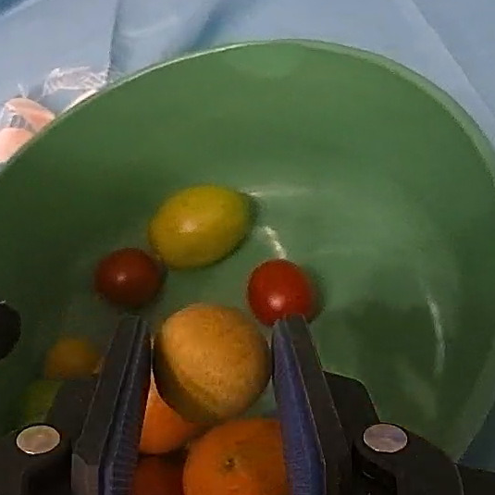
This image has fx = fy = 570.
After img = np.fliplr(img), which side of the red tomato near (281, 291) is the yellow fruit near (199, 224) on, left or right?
Right.
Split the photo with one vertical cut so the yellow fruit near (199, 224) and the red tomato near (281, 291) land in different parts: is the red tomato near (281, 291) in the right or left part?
Right.
